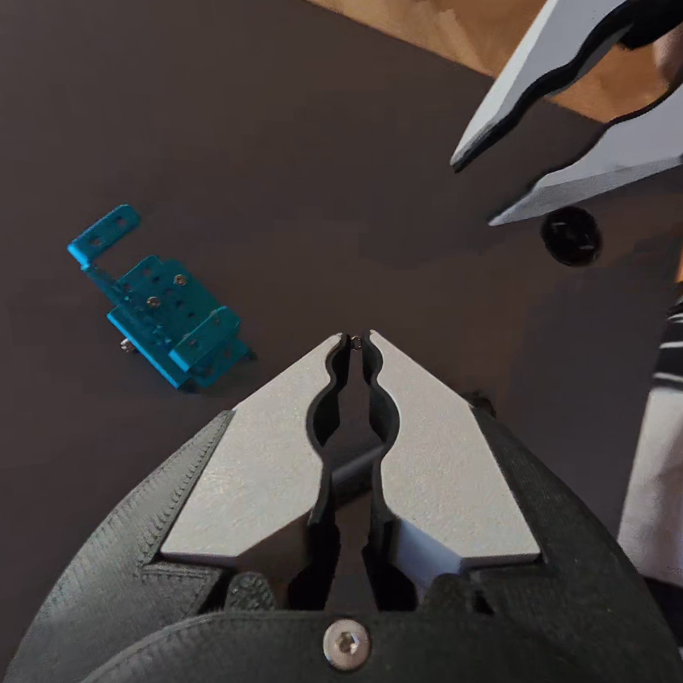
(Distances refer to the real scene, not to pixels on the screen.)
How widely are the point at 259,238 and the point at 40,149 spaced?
0.377 ft

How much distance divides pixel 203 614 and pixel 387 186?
206 millimetres

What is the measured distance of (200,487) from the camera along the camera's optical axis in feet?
0.25

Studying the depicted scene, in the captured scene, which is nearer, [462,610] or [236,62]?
[462,610]

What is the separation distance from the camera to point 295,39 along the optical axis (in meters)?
0.23

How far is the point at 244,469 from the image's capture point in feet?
0.26

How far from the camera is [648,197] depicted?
8.75 inches

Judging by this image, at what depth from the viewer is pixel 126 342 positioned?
187mm

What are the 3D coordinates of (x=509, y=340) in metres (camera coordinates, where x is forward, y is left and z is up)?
(0.198, -0.087, -0.001)

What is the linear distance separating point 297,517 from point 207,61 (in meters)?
0.25

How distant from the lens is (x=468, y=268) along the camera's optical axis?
0.21 metres

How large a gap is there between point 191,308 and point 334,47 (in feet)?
0.57

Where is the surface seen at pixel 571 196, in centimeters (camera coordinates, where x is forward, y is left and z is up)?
(15.2, -8.9, 5.5)

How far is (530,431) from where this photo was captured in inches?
7.39

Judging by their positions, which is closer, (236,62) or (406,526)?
(406,526)

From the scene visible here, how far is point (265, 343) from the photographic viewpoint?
0.628 feet

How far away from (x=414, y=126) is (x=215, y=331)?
0.17 metres

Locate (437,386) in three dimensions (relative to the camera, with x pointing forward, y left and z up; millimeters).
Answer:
(102, -26, -12)

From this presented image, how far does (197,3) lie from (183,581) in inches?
11.25

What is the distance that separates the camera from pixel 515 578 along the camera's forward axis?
0.187ft
